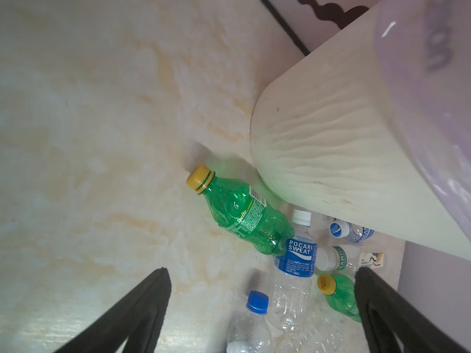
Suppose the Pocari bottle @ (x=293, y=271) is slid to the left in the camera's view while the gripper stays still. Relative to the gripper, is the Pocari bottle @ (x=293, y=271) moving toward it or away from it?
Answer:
Toward it
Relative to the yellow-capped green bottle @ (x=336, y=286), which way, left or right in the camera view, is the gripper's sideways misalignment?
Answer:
Left
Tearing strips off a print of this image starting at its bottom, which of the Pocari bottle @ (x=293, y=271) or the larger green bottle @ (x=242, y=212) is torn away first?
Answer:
The Pocari bottle
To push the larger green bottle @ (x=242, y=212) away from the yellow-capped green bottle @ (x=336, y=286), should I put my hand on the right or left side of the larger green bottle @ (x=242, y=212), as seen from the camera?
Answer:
Right
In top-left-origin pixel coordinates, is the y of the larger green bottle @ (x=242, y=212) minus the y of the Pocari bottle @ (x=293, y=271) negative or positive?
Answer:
Negative
